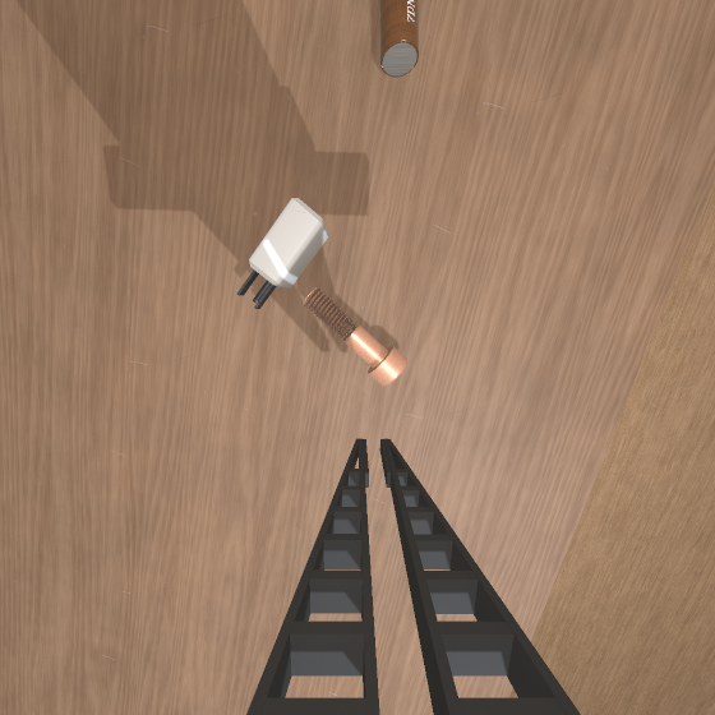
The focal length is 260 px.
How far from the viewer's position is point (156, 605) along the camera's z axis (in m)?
0.22

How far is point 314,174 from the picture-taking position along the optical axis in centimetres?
16.3

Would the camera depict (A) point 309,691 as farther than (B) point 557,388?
Yes

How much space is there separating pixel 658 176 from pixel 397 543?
1.023 feet

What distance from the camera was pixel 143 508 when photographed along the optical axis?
0.20m

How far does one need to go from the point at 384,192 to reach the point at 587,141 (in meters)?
0.13

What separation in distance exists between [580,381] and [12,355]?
409mm

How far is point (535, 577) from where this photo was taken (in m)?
0.21

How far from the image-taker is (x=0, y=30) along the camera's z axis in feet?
0.49

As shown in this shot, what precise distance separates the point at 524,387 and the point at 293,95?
0.798 ft

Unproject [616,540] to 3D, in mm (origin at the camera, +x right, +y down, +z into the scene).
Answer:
(1065, 755, 1055)

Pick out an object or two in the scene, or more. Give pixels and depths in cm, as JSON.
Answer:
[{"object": "charger", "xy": [286, 249], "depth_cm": 14.3}, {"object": "bolt", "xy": [358, 338], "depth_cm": 16.0}]

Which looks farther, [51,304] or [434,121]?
[51,304]

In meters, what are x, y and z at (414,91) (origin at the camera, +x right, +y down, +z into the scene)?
(0.034, -0.161, 0.155)

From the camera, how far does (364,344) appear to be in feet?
0.53

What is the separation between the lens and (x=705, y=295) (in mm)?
887

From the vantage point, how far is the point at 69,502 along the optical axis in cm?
20.4
